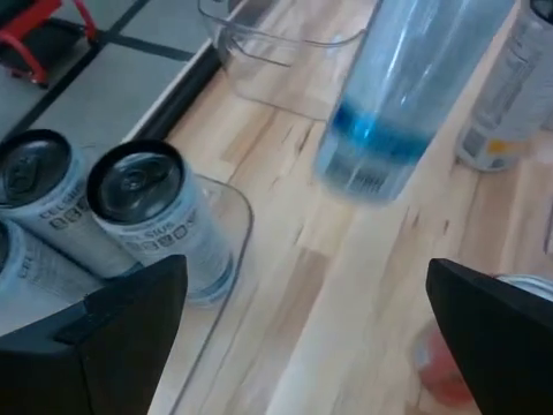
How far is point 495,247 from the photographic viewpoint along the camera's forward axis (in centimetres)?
32.8

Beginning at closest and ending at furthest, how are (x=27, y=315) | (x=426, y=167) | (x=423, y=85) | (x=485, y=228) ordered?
(x=423, y=85), (x=27, y=315), (x=485, y=228), (x=426, y=167)

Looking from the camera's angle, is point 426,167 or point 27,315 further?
point 426,167

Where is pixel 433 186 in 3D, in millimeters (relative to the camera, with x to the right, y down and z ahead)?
(154, -21, 364)

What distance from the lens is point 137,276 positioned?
90mm

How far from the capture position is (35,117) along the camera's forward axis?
5.508ft

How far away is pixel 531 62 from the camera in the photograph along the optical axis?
0.265m

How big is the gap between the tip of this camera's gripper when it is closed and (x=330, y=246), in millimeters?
237

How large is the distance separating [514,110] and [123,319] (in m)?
0.333

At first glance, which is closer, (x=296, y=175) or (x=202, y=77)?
(x=296, y=175)

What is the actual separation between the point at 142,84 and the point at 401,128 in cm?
174.7

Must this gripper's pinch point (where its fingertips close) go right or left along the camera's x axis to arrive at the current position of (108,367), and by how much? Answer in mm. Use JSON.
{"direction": "left", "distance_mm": 40}

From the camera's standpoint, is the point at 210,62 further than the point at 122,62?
No

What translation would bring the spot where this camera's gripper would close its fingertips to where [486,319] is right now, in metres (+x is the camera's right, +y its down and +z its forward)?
(0.036, 0.005, -0.028)

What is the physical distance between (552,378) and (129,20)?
2303mm

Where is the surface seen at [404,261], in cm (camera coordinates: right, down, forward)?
(11.4, 4.7, 33.0)

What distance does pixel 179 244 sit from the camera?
213mm

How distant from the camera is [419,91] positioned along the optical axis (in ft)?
0.556

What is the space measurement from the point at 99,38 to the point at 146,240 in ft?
6.892

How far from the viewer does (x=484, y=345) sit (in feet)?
0.269

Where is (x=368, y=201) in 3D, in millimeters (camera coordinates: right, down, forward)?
(50, -3, 203)

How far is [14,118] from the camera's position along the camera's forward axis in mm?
1690

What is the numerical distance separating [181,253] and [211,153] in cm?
20.9

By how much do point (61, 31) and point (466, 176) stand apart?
206.9cm

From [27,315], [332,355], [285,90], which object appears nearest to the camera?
[27,315]

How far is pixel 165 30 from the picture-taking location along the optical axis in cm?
188.6

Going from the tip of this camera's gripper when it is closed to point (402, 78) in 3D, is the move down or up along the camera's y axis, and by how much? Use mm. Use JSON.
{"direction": "up", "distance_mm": 77}
